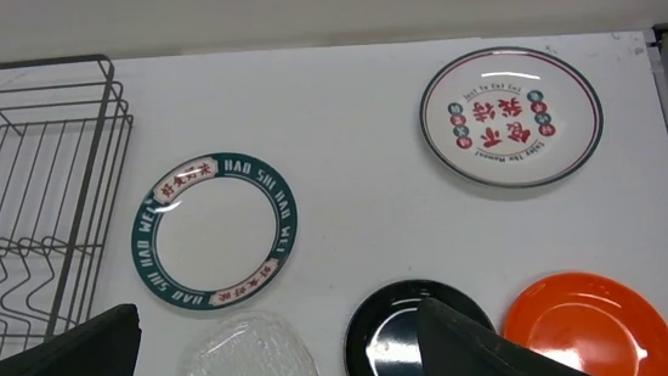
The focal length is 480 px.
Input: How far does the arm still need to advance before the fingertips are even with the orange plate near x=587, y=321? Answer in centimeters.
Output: 16
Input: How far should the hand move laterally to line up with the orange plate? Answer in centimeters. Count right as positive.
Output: 29
